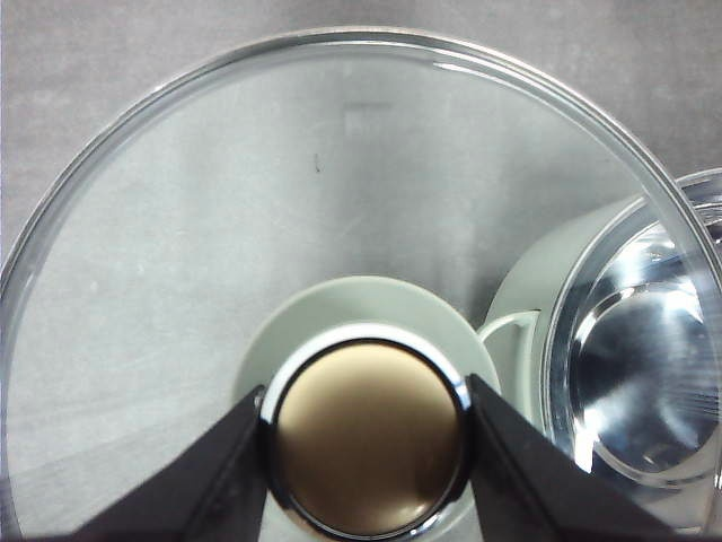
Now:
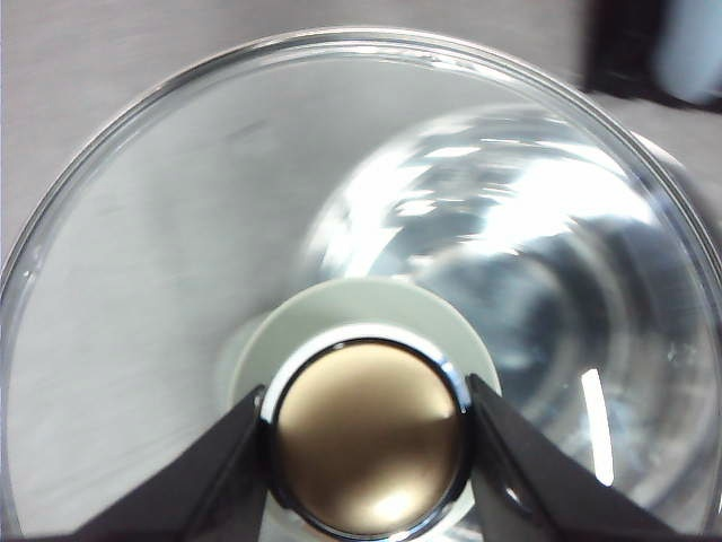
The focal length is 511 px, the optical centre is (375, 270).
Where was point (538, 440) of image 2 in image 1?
on the gripper
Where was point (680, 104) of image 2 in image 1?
out of view
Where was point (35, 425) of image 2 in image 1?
[213, 351]
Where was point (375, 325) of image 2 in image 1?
moved
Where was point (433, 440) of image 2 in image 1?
moved
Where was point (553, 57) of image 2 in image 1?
out of view
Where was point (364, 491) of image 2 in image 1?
moved
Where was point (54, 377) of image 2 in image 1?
[241, 312]
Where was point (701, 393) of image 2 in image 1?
out of view
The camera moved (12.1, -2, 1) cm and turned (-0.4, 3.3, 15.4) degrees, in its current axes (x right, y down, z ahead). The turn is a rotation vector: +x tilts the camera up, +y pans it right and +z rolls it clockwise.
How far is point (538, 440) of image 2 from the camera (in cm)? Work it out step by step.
In image 1: it moves with the camera, so can't triangulate
Depth ≈ 9.5 cm
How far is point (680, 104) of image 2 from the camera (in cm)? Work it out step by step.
In image 1: out of view, so can't triangulate
Depth ≈ 43.4 cm
